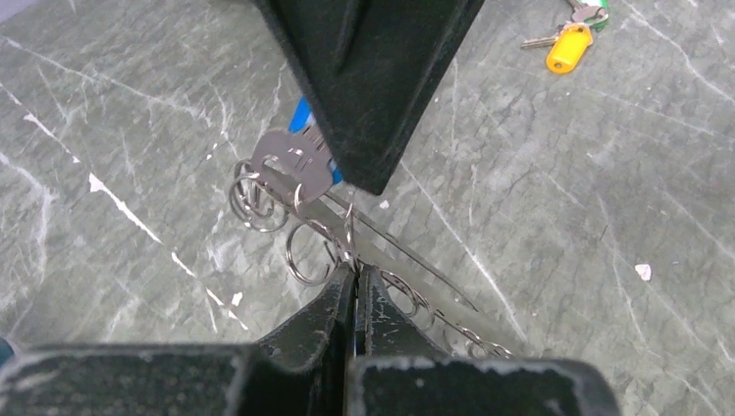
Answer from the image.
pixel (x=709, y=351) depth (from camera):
0.21 metres
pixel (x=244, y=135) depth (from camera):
0.33 metres
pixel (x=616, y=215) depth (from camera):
0.26 metres
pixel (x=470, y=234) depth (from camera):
0.26 metres
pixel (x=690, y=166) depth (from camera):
0.26 metres
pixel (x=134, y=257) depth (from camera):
0.29 metres
